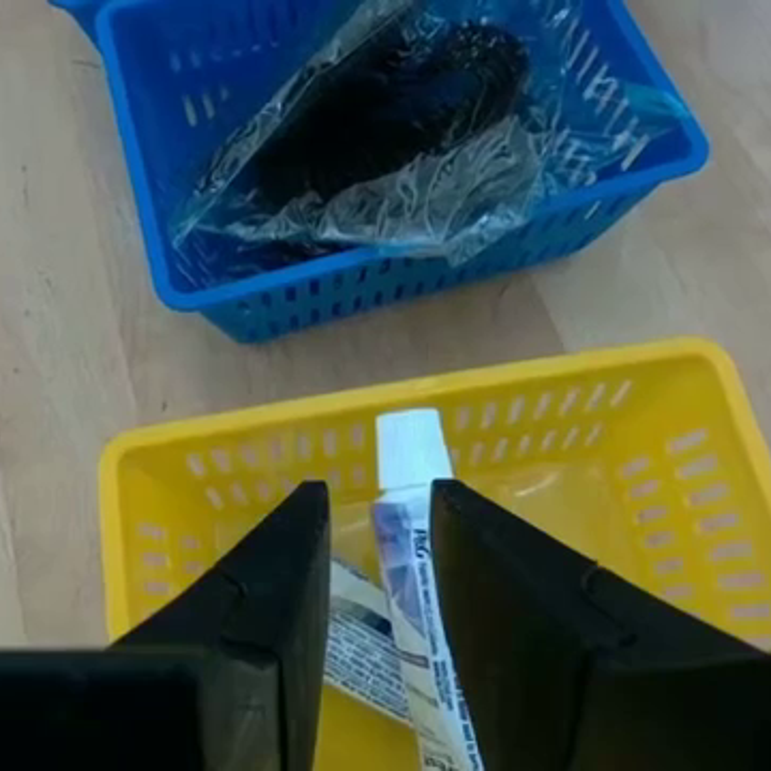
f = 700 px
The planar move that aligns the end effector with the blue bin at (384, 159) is 1 centimeter right and 5 centimeters up.
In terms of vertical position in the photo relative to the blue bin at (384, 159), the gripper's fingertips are further down.
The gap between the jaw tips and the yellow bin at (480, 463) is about 10 centimeters.
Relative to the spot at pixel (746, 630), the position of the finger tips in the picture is higher.
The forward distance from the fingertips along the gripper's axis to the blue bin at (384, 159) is 10 centimeters.
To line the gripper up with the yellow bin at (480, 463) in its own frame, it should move 4 centimeters right and 4 centimeters down.
